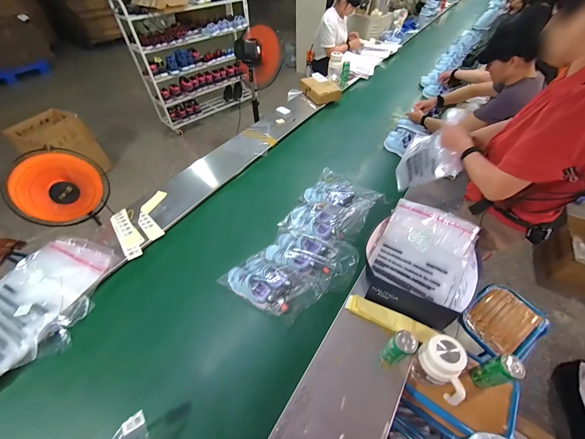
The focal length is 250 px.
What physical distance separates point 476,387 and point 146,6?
9.417 ft

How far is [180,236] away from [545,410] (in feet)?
5.84

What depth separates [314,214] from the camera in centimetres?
100.2

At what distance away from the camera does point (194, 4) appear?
205.2 centimetres

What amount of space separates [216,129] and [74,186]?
1.76 metres

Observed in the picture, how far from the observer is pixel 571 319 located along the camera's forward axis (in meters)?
1.33

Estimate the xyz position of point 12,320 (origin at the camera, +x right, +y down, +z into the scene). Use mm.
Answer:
(-857, 308, 765)

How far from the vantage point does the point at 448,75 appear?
63.79 inches

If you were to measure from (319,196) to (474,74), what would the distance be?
1.30 meters

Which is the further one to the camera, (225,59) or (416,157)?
(225,59)

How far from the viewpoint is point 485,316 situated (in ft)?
3.19

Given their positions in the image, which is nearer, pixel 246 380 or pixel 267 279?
pixel 246 380

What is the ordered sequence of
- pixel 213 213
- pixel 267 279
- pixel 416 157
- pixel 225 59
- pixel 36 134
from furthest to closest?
1. pixel 225 59
2. pixel 36 134
3. pixel 213 213
4. pixel 416 157
5. pixel 267 279

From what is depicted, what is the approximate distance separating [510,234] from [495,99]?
0.60m

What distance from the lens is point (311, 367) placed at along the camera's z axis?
70.2cm

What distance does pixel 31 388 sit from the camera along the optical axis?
0.69m

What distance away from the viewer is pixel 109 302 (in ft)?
2.83

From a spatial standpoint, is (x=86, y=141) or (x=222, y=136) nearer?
(x=86, y=141)

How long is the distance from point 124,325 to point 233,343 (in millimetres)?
374

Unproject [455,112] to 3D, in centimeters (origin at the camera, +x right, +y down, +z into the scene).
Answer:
(58.0, -38.1, 89.0)

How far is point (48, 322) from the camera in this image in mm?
769

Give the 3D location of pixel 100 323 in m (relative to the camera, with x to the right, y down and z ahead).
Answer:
(-0.627, 0.340, 0.818)

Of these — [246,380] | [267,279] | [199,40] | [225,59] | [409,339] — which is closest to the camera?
[409,339]
